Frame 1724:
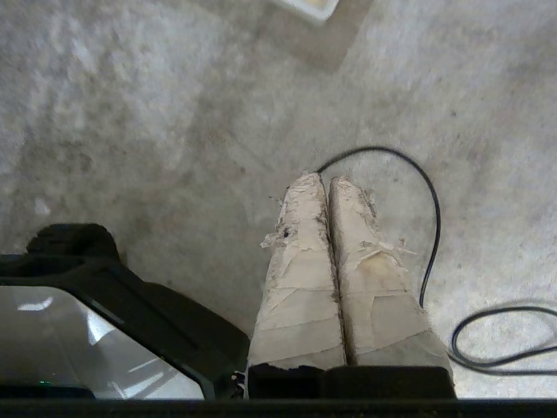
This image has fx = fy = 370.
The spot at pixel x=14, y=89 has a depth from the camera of 21 in.
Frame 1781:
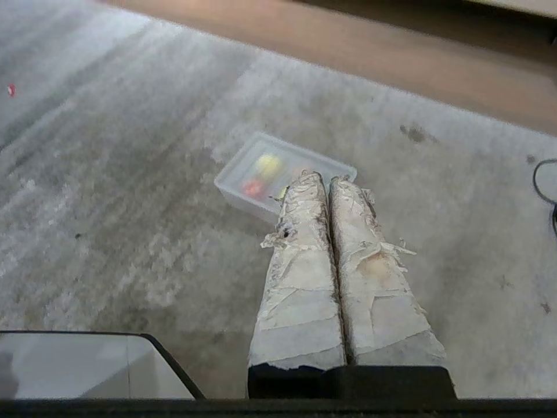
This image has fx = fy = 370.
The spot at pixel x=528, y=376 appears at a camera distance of 24 in.
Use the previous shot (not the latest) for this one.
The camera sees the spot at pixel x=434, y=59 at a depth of 19 in.
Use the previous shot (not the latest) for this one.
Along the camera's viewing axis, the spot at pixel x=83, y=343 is 13 in out.
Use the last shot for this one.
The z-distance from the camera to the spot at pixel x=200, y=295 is 29 in.
